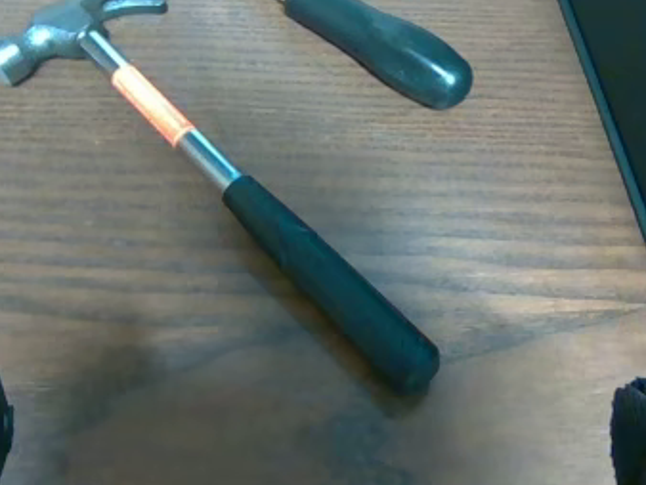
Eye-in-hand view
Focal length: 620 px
### To place a cup beside the hammer seen at (65, 35) on the side away from the black-handled screwdriver seen at (400, 52), should it go left or right of the hammer seen at (65, 35) in the image?
a: right
b: left
b

### Printed on a clear overhead transparency and flipped over, which side of the hammer seen at (65, 35) would the black-handled screwdriver seen at (400, 52) show up on, left or right?
a: right
b: left
b

